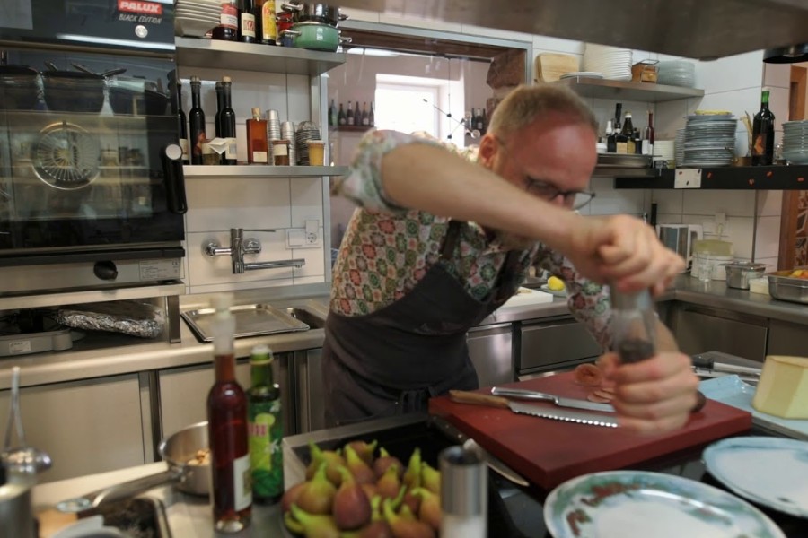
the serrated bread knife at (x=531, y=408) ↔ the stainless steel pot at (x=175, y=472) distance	2.4 ft
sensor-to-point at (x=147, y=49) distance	8.2 ft
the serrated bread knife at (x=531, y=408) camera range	6.0 ft
